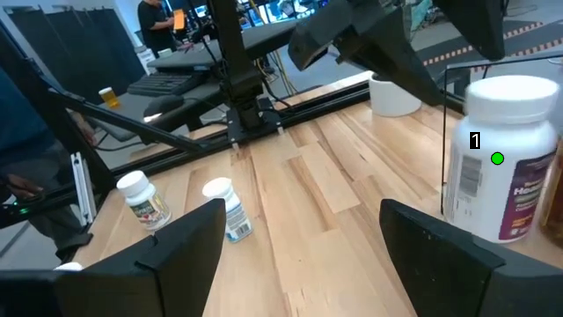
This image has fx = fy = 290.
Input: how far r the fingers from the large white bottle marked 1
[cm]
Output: 16.8 cm.
